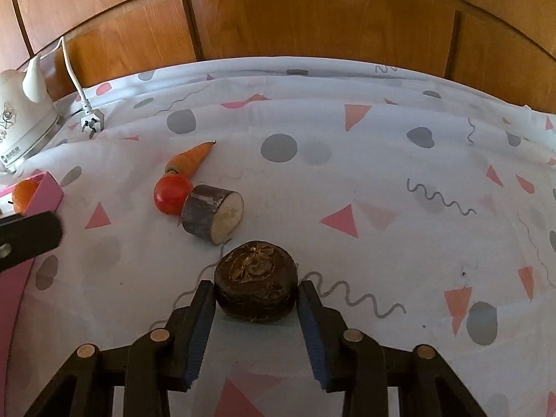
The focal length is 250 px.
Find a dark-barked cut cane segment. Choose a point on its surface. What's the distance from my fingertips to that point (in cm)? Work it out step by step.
Where the fingertips would meet: pixel (257, 288), depth ≈ 12.9 cm
Dark-barked cut cane segment: pixel (211, 213), depth ≈ 13.8 cm
Ahead = object depth - fingertip depth = 13.8 - 12.9 = 0.9 cm
Right of the fingertips ≈ -2.5 cm
Down from the fingertips ≈ -4.0 cm
Total distance = √(ahead² + right² + down²) = √(0.9² + (-2.5)² + (-4.0)²) = 4.8 cm
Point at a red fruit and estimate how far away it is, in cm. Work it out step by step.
Pixel: (172, 189)
Opposite edges: (162, 212), (179, 174)
Span in the image = √((179 - 162)² + (212 - 174)²) = 42 px
Physical span ≈ 2.8 cm
Distance from the camera = focal length × physical span / span in the image = 250 × 2.8 / 42 = 16.7 cm
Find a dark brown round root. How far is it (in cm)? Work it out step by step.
Pixel: (257, 274)
Opposite edges: (214, 281), (297, 281)
Span in the image = 297 - 214 = 83 px
Physical span ≈ 3.7 cm
Distance from the camera = focal length × physical span / span in the image = 250 × 3.7 / 83 = 11.1 cm
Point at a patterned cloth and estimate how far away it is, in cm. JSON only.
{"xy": [431, 205], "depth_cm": 15.6}
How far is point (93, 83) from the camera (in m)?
0.353
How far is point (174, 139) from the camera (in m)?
0.225
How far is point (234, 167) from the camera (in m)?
0.199
